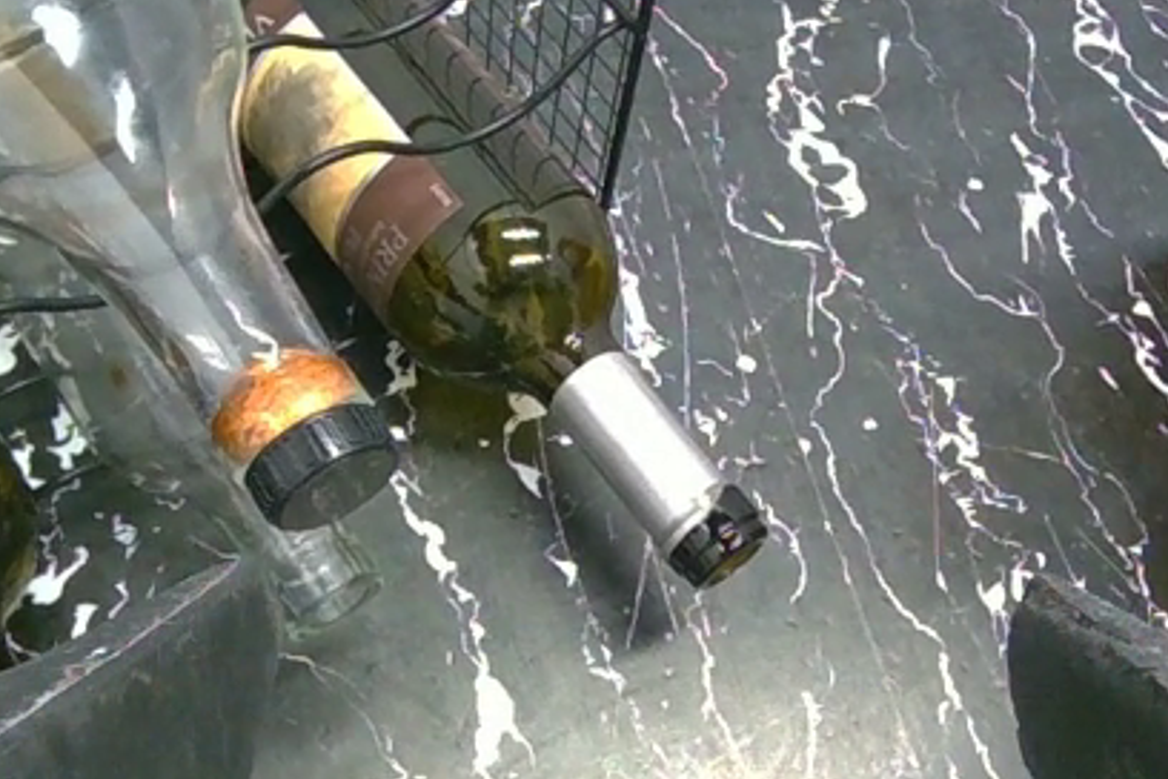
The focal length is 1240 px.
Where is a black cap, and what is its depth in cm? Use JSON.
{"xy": [316, 471], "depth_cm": 22.4}
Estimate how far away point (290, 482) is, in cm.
22.4
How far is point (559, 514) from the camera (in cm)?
40.6
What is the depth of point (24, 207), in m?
0.247
